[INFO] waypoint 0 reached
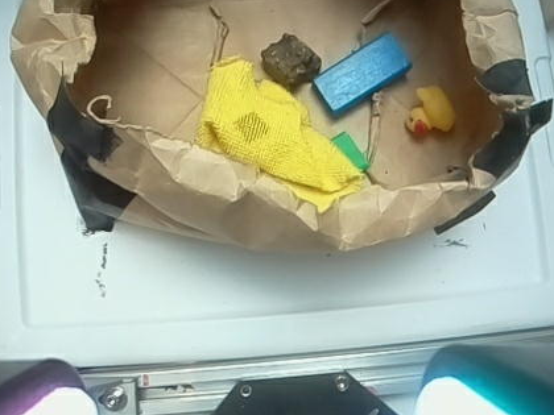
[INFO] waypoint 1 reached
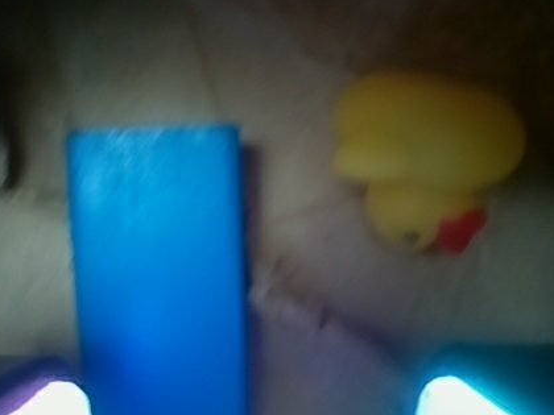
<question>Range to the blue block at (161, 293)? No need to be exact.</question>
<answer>101 mm</answer>
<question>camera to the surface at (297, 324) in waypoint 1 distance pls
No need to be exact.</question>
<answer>113 mm</answer>
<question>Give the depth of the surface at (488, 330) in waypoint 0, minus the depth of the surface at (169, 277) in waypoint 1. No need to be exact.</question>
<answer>201 mm</answer>
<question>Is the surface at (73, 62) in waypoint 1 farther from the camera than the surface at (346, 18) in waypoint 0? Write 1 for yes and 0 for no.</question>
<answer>0</answer>
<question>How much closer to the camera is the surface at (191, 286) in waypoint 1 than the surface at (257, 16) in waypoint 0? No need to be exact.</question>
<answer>199 mm</answer>
